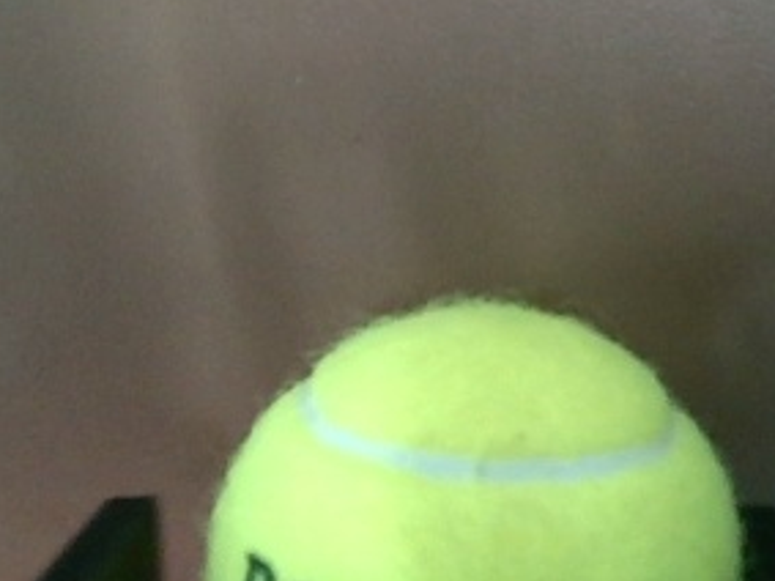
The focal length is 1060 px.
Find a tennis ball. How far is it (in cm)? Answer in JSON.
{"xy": [475, 560], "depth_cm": 11.0}
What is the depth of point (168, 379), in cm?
17.4
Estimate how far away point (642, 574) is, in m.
0.115
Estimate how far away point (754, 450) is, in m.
0.158
